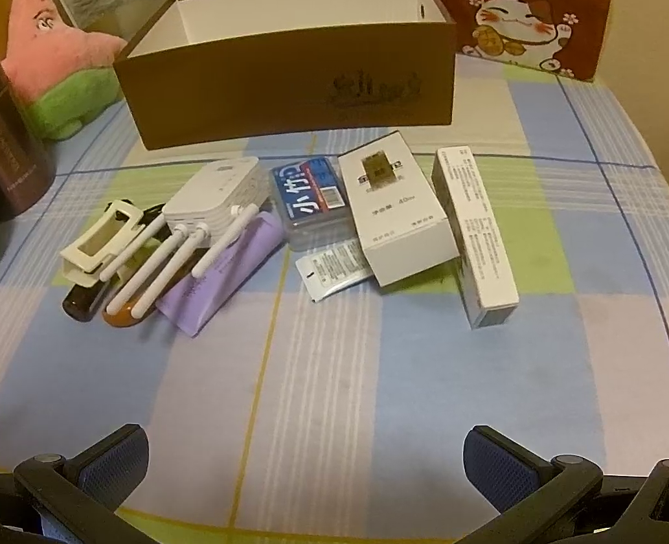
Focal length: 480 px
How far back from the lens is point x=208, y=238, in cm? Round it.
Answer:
Point x=208, y=238 sits about 35 centimetres away.
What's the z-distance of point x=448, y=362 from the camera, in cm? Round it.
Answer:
Its depth is about 30 centimetres.
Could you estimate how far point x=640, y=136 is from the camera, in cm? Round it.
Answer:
Estimated at 47 centimetres.
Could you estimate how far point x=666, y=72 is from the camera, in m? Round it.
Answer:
Roughly 0.76 metres.
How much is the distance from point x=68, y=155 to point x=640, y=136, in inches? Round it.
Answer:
Roughly 27 inches in a straight line.
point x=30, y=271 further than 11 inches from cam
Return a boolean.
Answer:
True
